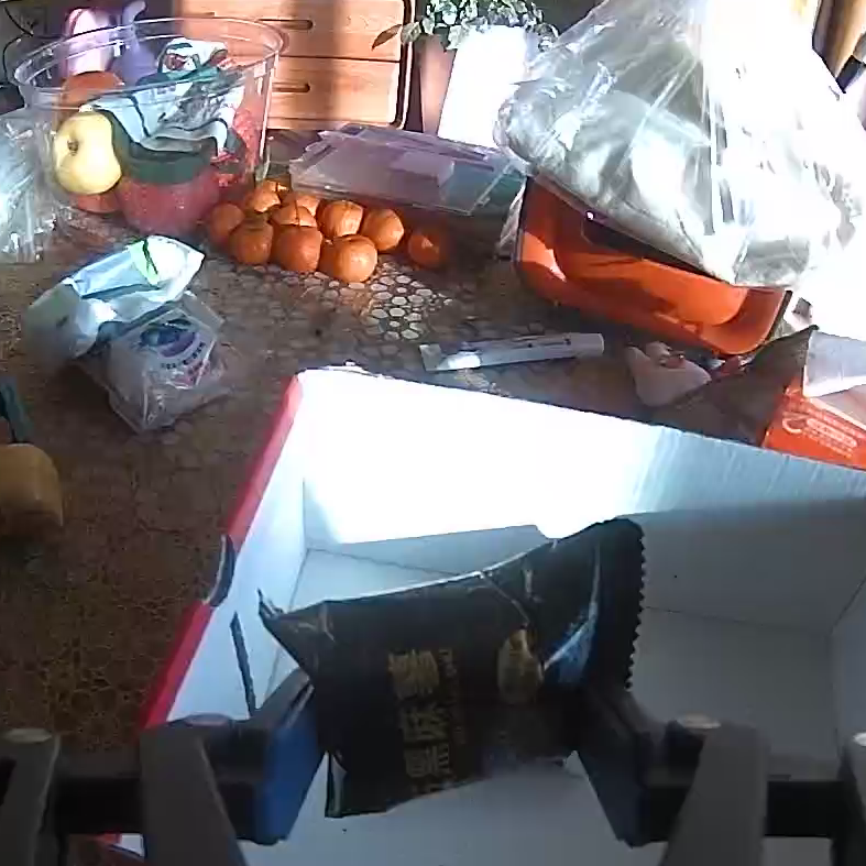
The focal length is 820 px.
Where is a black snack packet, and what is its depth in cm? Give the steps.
Position in the image: (447, 683)
Endpoints: (452, 579), (497, 771)
Span in the image = √((497 − 452)² + (771 − 579)²) = 197 px
Physical span ≈ 3.4 cm
Distance = focal length × physical span / span in the image = 820 × 3.4 / 197 = 14.2 cm
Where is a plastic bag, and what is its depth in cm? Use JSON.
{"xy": [684, 112], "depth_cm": 42.9}
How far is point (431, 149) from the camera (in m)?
0.65
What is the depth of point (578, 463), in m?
0.34
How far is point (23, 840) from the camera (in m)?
0.06
